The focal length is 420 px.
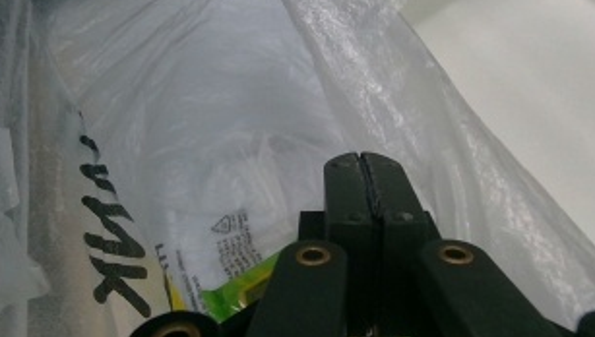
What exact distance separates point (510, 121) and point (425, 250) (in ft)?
0.918

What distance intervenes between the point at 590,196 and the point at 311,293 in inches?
11.23

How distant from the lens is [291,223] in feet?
1.045

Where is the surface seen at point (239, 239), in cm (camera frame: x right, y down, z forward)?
(-4.3, 5.4, 32.5)

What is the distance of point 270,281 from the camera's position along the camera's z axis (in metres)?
0.066

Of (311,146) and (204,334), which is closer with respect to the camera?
(204,334)

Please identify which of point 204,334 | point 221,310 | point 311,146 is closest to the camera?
point 204,334

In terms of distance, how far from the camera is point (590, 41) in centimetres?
32.0

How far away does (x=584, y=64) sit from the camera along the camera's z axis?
0.312 m

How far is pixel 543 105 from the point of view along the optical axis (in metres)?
0.307

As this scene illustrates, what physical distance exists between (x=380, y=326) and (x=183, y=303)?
25.9 cm

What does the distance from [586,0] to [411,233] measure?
1.234 ft

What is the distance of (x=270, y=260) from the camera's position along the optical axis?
0.291m

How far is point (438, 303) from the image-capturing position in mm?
63

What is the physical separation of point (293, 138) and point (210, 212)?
8.9 centimetres

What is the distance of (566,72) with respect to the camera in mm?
314

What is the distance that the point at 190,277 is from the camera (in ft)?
1.050

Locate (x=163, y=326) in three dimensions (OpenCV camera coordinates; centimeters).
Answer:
(-1.9, 2.3, 6.2)

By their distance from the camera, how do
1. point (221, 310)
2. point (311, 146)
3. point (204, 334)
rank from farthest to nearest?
1. point (311, 146)
2. point (221, 310)
3. point (204, 334)

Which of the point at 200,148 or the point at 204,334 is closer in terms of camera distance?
the point at 204,334

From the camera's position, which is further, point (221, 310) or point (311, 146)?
point (311, 146)

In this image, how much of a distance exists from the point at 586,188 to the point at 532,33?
14.3cm

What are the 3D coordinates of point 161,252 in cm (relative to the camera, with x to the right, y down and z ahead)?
(-10.4, 6.5, 33.4)
